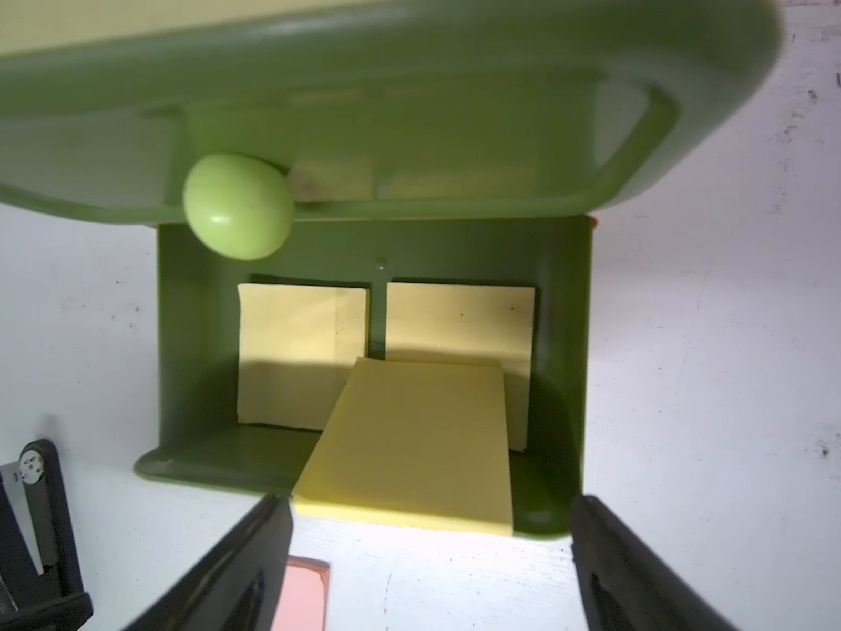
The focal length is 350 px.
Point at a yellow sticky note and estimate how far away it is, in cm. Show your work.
Pixel: (420, 417)
Edge pixels: (322, 435), (507, 451)
Apparent size = √((507 - 322)² + (451 - 435)²) = 186 px
Actual size ≈ 7.8 cm
Depth = focal length · actual size / apparent size = 350 · 7.8 / 186 = 14.7 cm
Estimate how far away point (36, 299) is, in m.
0.34
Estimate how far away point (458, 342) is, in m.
0.20
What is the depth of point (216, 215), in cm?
7.6
